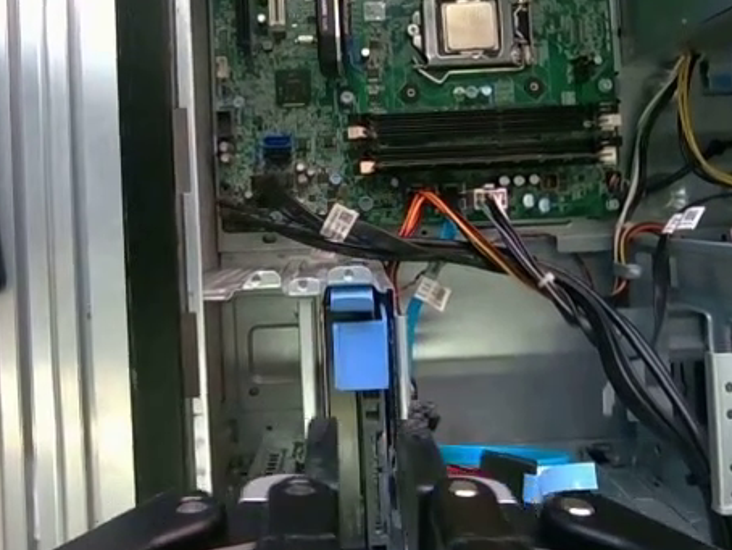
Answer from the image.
[INFO] physical length of the blue bracket at (357, 315) (inches): 1.6
[INFO] depth at the blue bracket at (357, 315) (inches): 9.8
[INFO] the blue bracket at (357, 315) aperture needed (inches): 0.9
